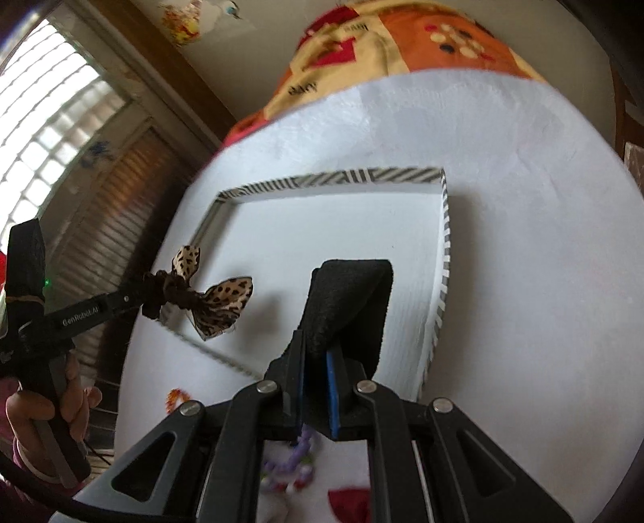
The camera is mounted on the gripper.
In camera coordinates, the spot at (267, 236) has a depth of 30.9 centimeters.
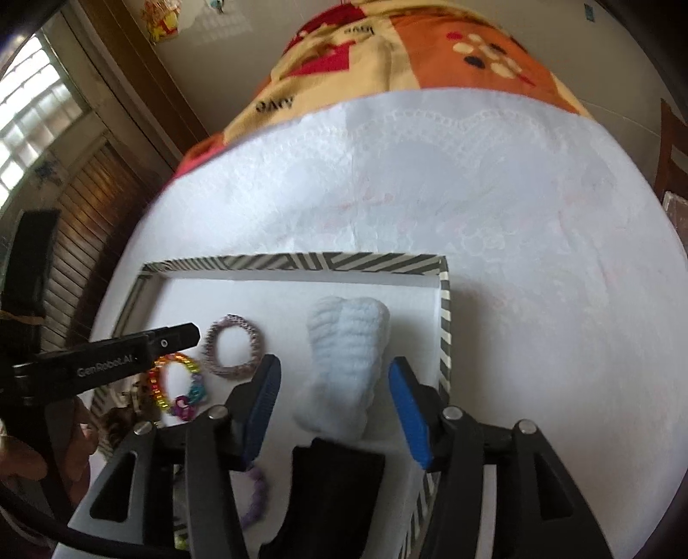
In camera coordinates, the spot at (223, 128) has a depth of 57.5 centimeters.
